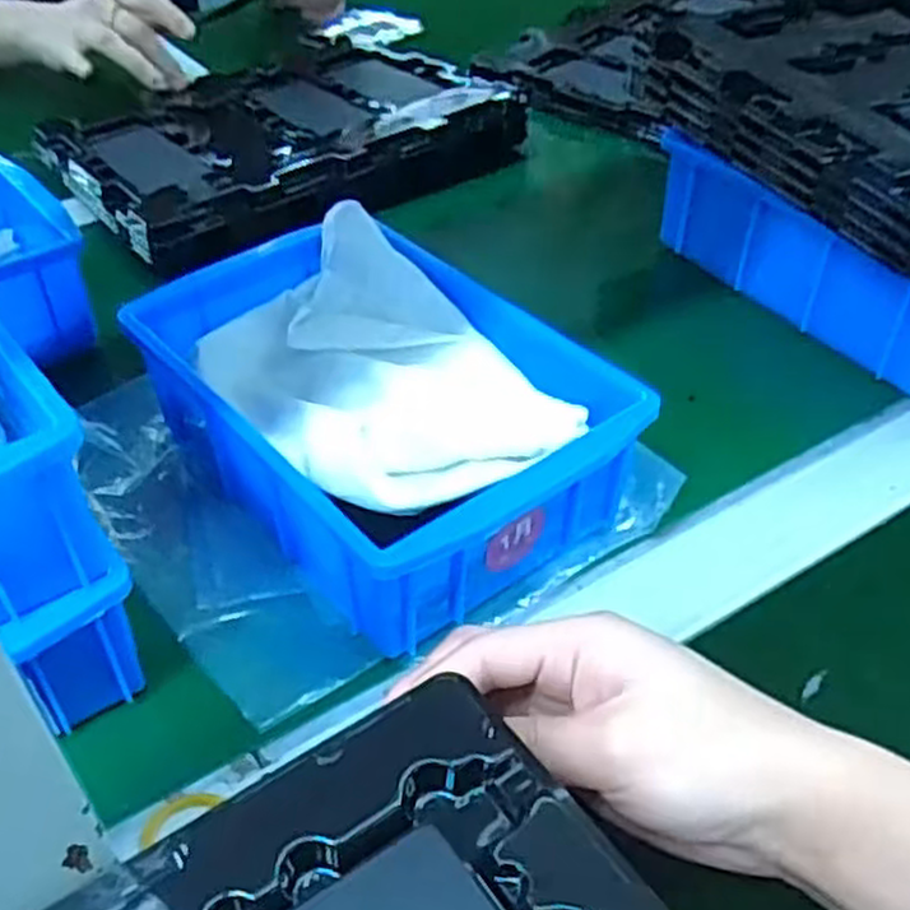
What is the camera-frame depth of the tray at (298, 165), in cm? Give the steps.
Edge pixels: (87, 205), (512, 87)
Real size across the line of sight ~ 29.8 cm
Size in the image = sqrt((512 - 87)**2 + (205 - 87)**2) = 441 px
Focal length ~ 960 px
Depth = focal length * real size / size in the image = 960 * 29.8 / 441 = 64.9 cm
